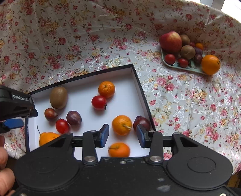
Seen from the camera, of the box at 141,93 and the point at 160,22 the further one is the point at 160,22.
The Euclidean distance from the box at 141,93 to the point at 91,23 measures 272 mm.
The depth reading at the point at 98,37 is 324 mm.
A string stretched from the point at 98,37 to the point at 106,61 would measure 92 mm.
